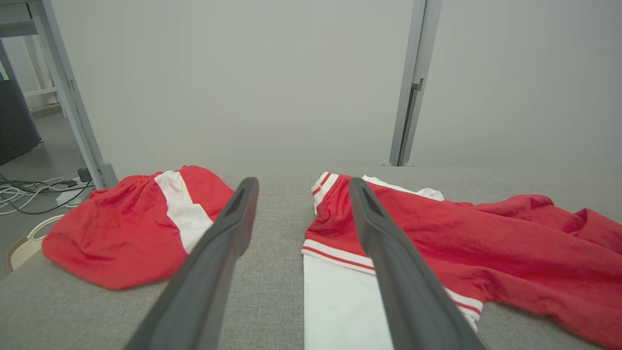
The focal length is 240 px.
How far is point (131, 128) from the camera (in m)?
0.72
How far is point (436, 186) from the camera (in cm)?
37.8
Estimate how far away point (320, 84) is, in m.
0.66
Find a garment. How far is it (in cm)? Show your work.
Pixel: (122, 241)
Edge pixels: (89, 281), (174, 171)
Size in the image = sqrt((174 - 89)^2 + (281 - 171)^2) = 139 px
Real size ≈ 15.1 cm
Distance from the camera = focal length * real size / size in the image = 240 * 15.1 / 139 = 26.1 cm
